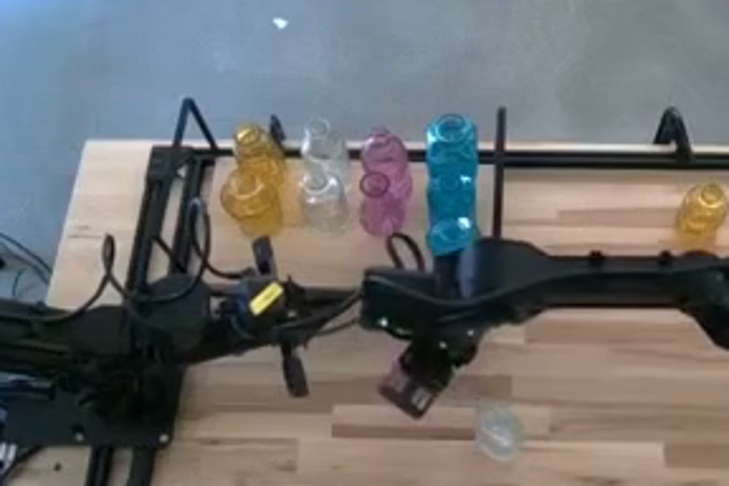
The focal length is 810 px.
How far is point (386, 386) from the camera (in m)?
0.838
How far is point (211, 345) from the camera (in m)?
0.864
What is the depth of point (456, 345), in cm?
81.4
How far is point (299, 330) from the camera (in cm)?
88.4
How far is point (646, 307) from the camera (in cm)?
72.7
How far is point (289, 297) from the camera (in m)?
0.901
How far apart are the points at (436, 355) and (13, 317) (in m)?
0.418
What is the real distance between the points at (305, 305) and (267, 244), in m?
0.080
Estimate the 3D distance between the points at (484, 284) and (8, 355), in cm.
51.8
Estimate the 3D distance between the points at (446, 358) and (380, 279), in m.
0.149
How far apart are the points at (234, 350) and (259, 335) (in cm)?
4.1
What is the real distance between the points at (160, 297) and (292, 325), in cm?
14.5
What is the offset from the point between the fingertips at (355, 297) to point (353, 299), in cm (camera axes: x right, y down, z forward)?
-0.2, 0.3, -0.7
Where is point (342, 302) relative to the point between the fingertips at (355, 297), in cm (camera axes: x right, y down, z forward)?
-1.3, 0.6, -1.2
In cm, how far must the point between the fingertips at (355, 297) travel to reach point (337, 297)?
2.2
